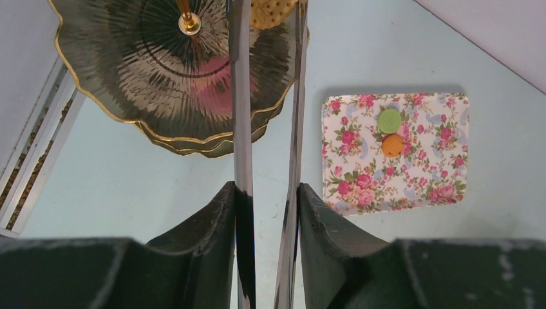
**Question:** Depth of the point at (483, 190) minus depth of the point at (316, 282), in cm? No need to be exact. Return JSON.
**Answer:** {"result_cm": 48}

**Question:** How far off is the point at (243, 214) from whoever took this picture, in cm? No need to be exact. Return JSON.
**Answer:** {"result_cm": 13}

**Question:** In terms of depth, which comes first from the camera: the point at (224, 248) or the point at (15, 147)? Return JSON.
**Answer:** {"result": "point at (224, 248)"}

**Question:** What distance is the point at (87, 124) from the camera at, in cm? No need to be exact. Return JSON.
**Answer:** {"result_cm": 42}

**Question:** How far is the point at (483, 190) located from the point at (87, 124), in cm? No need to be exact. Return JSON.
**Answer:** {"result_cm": 74}

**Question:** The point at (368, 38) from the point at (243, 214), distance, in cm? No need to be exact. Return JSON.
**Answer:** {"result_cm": 46}

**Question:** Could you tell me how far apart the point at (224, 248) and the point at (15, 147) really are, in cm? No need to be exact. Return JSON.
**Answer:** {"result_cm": 50}

